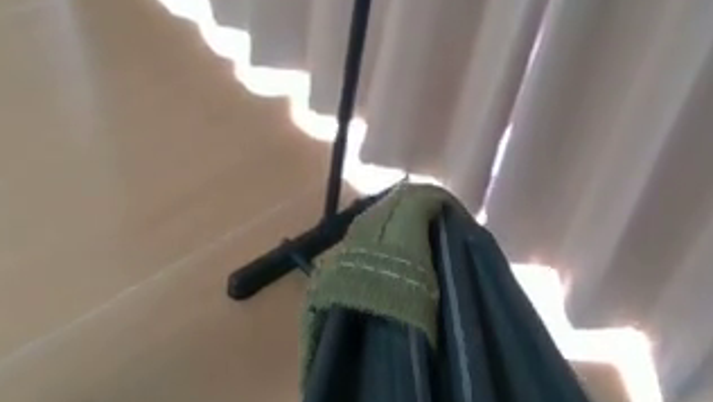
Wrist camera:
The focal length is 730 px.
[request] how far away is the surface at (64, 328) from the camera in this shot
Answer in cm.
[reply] 104.3
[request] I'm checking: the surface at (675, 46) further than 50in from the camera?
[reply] No.
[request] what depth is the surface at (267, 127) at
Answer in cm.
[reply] 136.1
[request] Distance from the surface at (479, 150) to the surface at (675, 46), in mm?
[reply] 330
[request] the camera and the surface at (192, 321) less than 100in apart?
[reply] Yes.
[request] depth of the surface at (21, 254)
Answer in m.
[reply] 1.132
